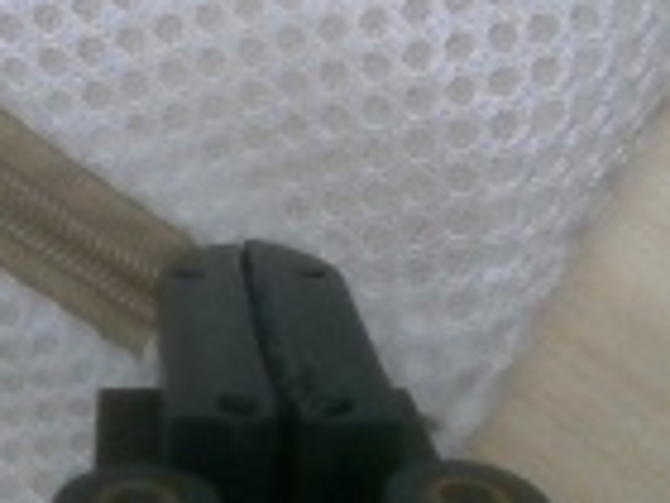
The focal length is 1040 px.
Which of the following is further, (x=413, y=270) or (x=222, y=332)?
(x=413, y=270)

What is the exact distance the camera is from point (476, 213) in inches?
4.06

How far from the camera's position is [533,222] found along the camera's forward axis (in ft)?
0.339

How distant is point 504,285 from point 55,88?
0.049 metres

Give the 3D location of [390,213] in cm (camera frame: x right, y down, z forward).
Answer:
(0.5, -0.4, 10.4)

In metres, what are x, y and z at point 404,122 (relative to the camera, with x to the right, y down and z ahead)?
(0.006, -0.012, 0.104)

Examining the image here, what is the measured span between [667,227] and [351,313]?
0.042 m

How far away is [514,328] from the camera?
0.104 metres

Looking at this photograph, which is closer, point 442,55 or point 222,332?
point 222,332

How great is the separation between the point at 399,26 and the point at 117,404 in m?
0.048

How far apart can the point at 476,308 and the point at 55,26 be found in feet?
0.168

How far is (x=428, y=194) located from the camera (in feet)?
0.340

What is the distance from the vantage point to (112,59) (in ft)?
0.345

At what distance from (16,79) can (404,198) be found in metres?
0.041

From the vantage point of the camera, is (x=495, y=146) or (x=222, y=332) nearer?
(x=222, y=332)

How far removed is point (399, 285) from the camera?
104 millimetres

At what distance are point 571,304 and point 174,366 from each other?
0.050 meters

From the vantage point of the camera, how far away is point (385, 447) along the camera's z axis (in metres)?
0.068

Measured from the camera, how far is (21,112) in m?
0.105

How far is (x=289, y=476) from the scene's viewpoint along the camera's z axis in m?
0.068

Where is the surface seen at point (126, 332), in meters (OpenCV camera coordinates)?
(-0.021, 0.008, 0.100)
